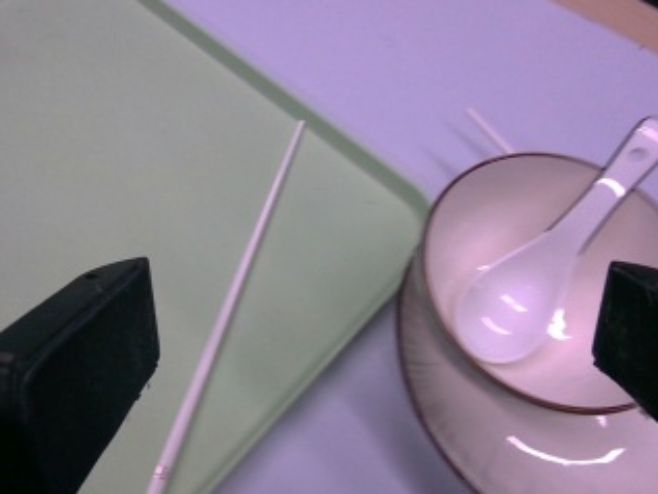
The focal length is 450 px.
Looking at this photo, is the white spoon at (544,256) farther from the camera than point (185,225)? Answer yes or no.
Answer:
no
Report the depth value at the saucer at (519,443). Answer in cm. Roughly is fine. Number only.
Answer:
20
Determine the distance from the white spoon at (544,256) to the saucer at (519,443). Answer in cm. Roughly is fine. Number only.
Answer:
9
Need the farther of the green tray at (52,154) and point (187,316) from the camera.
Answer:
green tray at (52,154)
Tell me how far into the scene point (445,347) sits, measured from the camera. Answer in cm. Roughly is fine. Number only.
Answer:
21
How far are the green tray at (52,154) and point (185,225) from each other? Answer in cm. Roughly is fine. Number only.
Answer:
10
